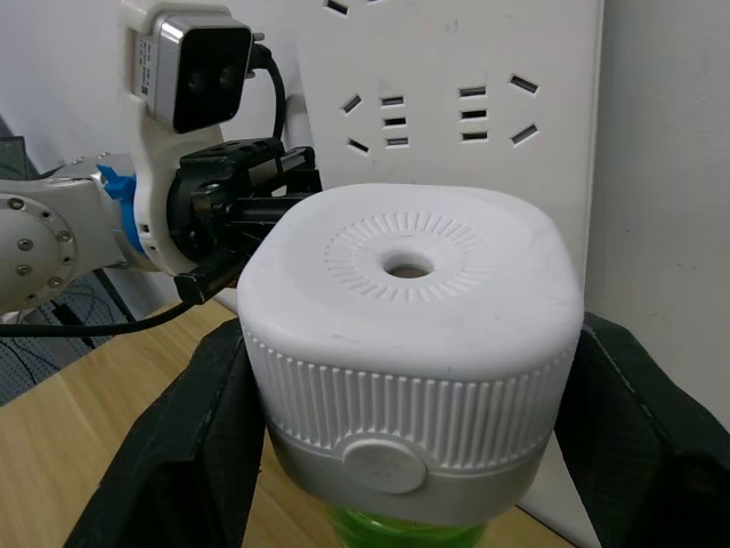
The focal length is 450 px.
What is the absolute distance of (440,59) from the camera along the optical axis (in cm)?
11.9

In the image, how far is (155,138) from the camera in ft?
0.54

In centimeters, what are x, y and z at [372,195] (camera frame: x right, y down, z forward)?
(0.2, -1.7, 10.0)

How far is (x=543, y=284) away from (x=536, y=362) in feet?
0.05

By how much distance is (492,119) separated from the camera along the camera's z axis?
0.12 meters

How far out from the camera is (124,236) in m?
0.21

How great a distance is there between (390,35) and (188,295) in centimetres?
11.4

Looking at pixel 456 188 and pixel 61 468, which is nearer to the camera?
pixel 456 188

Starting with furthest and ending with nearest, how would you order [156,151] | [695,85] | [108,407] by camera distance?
1. [108,407]
2. [156,151]
3. [695,85]

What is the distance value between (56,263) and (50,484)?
300 mm

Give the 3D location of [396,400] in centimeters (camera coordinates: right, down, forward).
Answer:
(0.4, 1.8, 6.3)

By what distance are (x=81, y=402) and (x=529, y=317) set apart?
1.785 ft

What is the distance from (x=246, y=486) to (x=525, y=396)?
4.8cm

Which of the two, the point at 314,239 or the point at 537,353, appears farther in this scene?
the point at 314,239

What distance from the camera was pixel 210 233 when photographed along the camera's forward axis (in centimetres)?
17.5

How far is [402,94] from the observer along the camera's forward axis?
12.8 cm

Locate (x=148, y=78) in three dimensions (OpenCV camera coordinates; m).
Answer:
(-0.075, -0.068, 0.153)

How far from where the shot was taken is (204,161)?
0.17m

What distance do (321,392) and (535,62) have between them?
0.319ft

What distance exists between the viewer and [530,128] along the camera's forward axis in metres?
0.12

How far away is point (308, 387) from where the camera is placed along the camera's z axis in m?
0.07

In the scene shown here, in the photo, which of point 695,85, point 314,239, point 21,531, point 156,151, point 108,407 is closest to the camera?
point 314,239

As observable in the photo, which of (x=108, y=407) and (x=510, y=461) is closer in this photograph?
(x=510, y=461)
